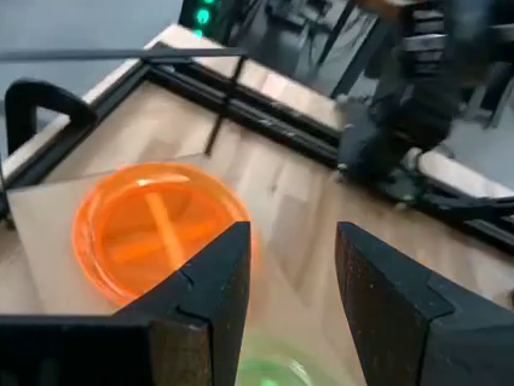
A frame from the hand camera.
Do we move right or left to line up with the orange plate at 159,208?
left
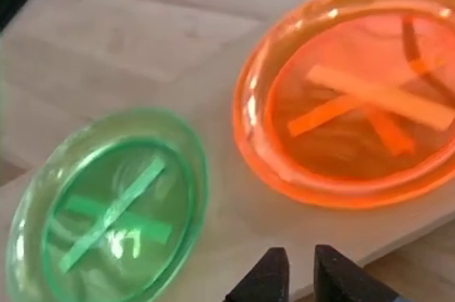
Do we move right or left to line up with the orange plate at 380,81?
right
